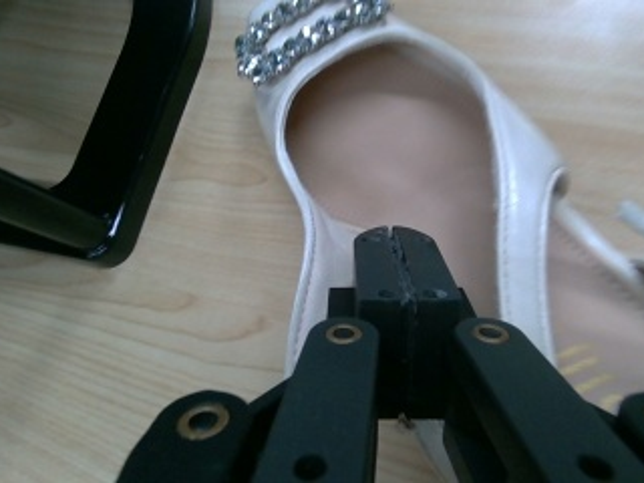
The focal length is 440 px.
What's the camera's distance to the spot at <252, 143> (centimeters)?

Around 20 centimetres

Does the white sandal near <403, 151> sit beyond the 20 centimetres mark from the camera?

No

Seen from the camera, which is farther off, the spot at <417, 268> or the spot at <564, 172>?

The spot at <564, 172>

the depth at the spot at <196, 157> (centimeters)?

Around 21 centimetres

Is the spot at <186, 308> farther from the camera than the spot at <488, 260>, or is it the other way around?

The spot at <186, 308>

